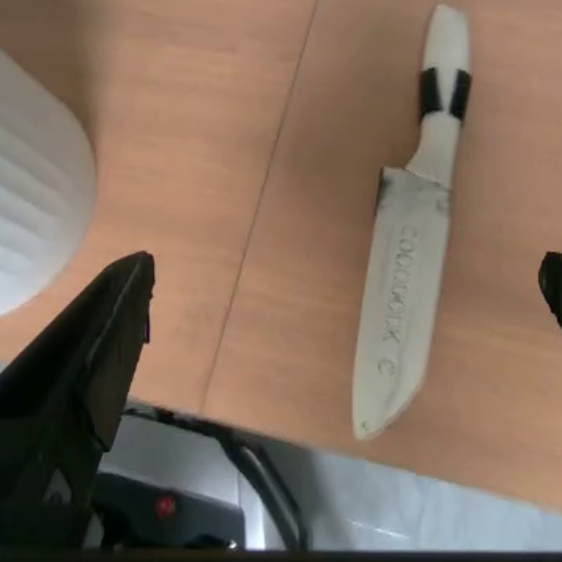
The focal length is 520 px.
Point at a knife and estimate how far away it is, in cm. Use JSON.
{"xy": [414, 192], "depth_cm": 31.7}
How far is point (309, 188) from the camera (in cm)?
34.0
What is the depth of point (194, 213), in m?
0.341
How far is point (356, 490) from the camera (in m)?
1.033
